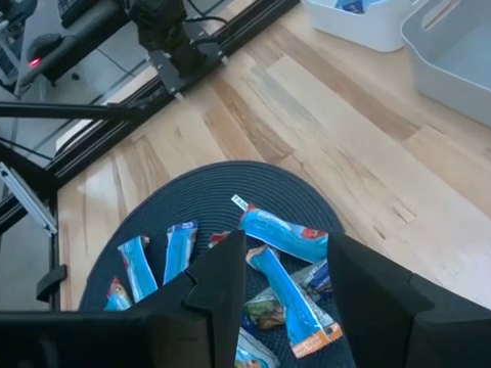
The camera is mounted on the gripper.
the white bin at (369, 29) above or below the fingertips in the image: above
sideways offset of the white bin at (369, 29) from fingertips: 5.4 in right
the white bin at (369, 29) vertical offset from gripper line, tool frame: 3.8 in up
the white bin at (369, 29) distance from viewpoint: 16.9 in
